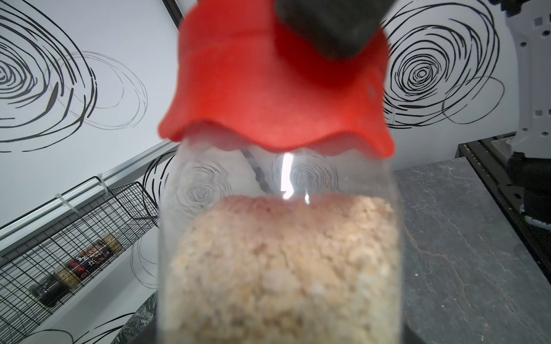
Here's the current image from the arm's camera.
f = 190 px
Estimate the distance between the camera and the surface at (447, 116). [millimetres]
Answer:
about 570 mm
Estimate the distance between the camera and the surface at (429, 66). [millimetres]
Answer:
about 527 mm
Estimate the distance between the camera and the surface at (452, 204). [millimetres]
Answer:
about 454 mm
Estimate the distance between the camera and the surface at (418, 102). [millimetres]
Answer:
about 581 mm
Estimate the distance between the camera and the surface at (477, 37). [millimetres]
Answer:
about 466 mm
Estimate the distance between the camera and the surface at (88, 302). [millimetres]
Answer:
about 419 mm
What is the distance between the camera and the surface at (65, 48) (millimetres)?
Answer:
about 454 mm
Tell me the distance between the surface at (477, 37) and the surface at (452, 204). [millimetres]
Answer:
about 386 mm
